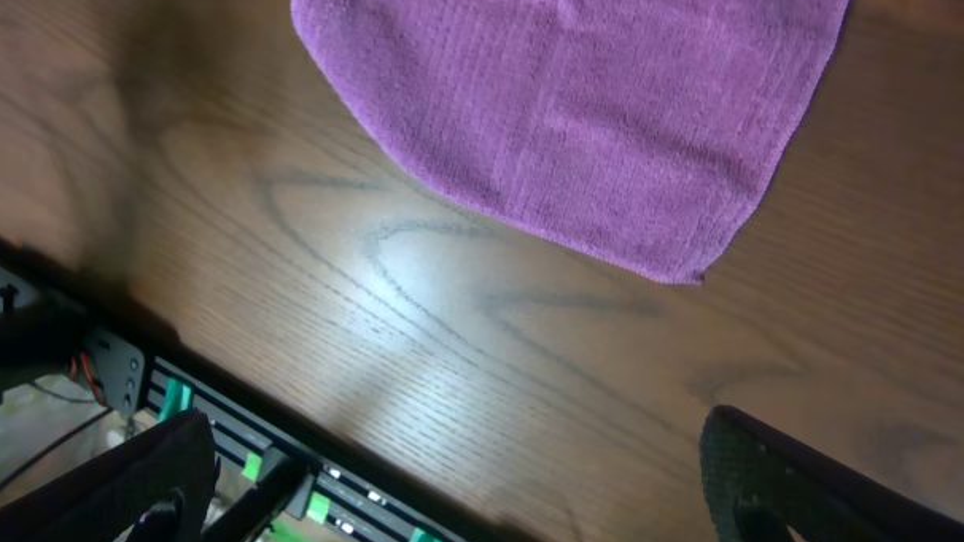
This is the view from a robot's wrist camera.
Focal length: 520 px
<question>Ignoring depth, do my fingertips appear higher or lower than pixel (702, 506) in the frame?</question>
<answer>Higher</answer>
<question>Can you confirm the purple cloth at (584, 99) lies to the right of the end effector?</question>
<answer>Yes</answer>
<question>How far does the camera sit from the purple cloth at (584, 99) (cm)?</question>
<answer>30.2</answer>
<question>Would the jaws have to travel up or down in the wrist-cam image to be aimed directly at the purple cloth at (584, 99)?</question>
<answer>up</answer>
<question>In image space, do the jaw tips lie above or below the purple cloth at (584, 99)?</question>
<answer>Below</answer>
